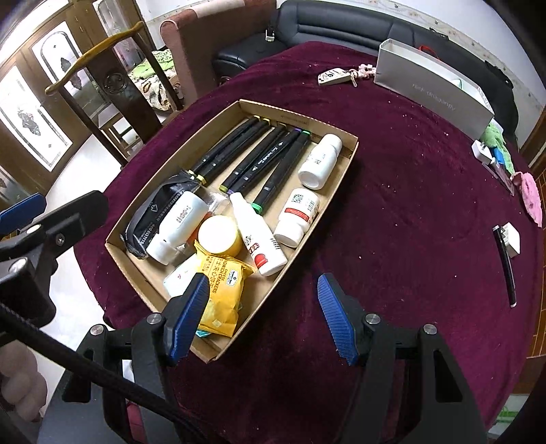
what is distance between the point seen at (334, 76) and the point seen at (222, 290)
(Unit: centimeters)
45.0
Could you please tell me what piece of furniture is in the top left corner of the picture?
It is a dark wooden chair.
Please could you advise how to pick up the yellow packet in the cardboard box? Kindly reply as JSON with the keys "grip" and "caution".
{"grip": "pinch gently across the packet from above", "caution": "avoid squeezing hard, as the wrapping is soft"}
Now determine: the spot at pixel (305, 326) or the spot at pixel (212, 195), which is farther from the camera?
spot at pixel (212, 195)
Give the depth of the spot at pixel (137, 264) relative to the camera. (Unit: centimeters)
23.8
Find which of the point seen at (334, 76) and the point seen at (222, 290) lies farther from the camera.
point seen at (334, 76)
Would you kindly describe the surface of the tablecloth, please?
Plain dark maroon fabric
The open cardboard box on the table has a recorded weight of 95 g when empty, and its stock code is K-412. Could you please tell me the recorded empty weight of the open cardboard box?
The recorded empty weight of the open cardboard box is 95 g.
